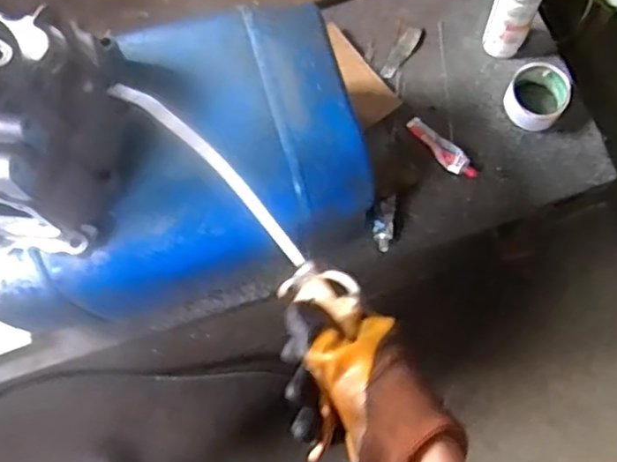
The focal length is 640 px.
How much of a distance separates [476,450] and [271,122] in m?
0.902

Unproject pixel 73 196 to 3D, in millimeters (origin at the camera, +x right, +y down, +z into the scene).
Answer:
(-222, -33, 613)

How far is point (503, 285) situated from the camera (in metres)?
1.301

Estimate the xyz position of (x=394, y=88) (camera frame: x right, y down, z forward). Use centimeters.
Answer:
(12.9, -21.5, 95.7)

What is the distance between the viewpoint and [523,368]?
126.5 centimetres

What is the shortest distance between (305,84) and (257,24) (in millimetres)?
92

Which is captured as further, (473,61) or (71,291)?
(473,61)

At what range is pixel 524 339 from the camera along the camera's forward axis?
1.277m

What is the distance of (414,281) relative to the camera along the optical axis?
1.349m

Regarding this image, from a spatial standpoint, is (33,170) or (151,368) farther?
(151,368)

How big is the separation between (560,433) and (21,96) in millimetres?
1121

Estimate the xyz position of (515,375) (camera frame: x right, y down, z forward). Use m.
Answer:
(0.422, 0.293, 1.269)

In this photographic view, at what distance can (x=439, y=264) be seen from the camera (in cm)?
133.8

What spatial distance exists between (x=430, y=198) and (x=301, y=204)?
28.9 cm

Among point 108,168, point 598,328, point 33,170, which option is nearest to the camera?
point 33,170

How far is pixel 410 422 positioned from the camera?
0.351 metres

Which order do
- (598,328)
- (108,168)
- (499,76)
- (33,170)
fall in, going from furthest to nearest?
(598,328) → (499,76) → (108,168) → (33,170)

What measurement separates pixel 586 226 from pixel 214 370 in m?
0.798

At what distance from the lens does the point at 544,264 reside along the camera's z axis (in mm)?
1268

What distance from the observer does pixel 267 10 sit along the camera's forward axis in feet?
2.400

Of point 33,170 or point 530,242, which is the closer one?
point 33,170

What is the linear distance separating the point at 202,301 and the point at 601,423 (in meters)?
0.847

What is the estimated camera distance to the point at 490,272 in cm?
131.3
